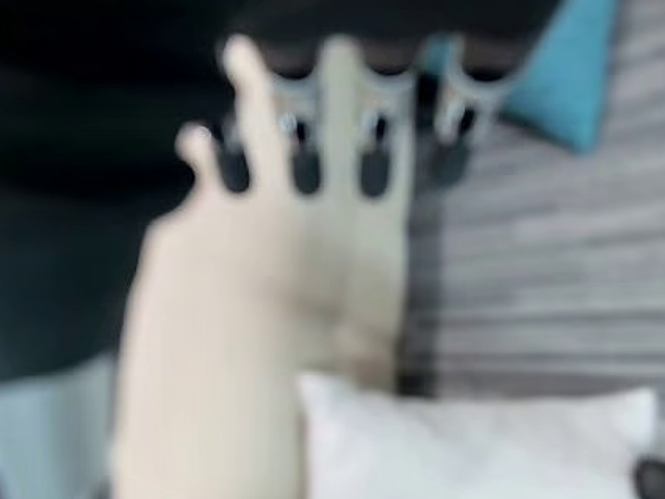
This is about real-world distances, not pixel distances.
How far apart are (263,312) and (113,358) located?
40.2 cm

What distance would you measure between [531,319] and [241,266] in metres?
0.421

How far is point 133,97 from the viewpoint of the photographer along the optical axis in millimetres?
62

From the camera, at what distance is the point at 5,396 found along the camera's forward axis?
7.8cm

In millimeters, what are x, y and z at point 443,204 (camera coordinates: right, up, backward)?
(183, 74, -809)

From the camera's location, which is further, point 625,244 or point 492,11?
point 625,244

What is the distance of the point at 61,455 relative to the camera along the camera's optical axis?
88mm

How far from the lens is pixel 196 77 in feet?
0.218

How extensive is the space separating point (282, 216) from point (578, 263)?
16.41 inches

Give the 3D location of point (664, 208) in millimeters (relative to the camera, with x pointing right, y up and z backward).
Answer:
(426, 52, -625)

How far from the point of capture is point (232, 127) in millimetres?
140

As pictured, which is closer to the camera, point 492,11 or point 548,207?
point 492,11

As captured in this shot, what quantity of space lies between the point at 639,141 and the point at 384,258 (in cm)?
37.9

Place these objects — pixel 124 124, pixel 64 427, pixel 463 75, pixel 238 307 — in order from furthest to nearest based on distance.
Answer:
pixel 238 307, pixel 463 75, pixel 64 427, pixel 124 124

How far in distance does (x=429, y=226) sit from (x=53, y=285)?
77.1cm

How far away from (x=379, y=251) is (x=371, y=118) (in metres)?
0.518

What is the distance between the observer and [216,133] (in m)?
0.138

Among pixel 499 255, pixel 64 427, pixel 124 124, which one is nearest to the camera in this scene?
pixel 124 124

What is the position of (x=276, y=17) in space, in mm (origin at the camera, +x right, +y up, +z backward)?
(-8, 35, -77)

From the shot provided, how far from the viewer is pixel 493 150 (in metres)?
0.784

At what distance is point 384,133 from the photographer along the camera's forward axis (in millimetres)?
152

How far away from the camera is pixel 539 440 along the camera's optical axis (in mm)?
469

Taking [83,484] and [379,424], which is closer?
[83,484]
